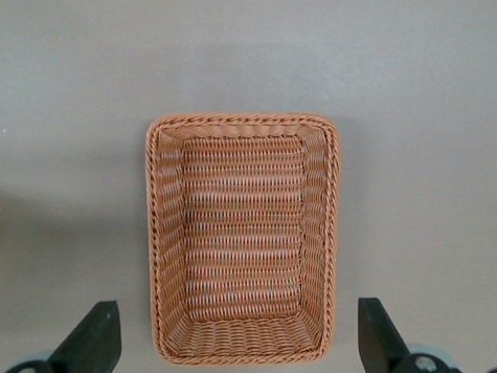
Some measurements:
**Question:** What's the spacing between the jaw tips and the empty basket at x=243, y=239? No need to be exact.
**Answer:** 0.42 metres

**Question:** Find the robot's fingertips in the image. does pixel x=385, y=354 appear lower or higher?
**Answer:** lower

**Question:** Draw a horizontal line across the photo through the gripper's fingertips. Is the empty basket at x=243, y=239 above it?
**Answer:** yes

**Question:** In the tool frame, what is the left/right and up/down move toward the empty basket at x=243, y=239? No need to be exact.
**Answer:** left by 0.02 metres, down by 0.10 metres

